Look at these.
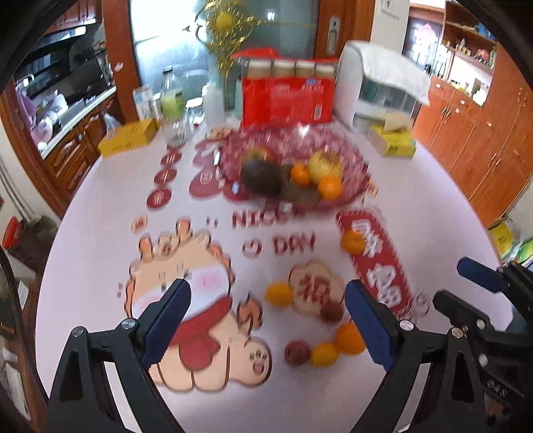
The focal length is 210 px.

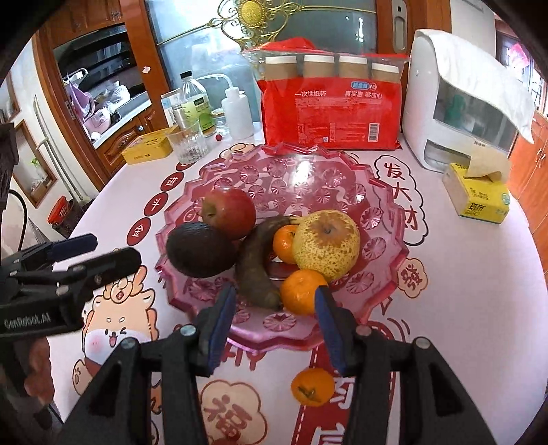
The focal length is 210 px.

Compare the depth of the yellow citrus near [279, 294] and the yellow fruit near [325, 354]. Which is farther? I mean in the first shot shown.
Probably the yellow citrus.
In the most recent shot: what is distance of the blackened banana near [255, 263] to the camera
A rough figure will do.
Looks like 21 centimeters.
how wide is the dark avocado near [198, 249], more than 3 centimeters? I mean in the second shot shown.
Yes
